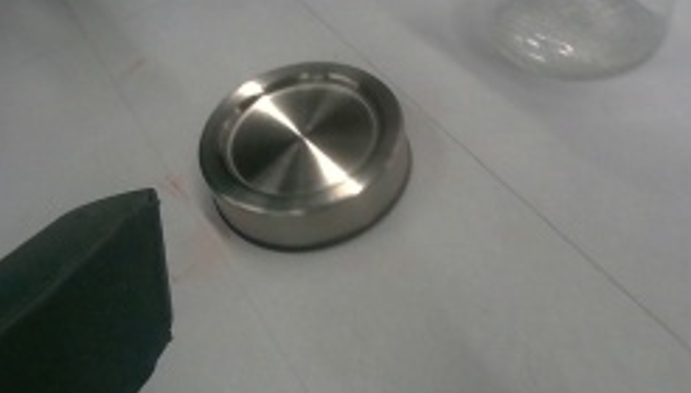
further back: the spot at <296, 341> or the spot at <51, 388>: The spot at <296, 341>.
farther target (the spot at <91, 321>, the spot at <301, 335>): The spot at <301, 335>.
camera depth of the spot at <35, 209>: 23.9cm.
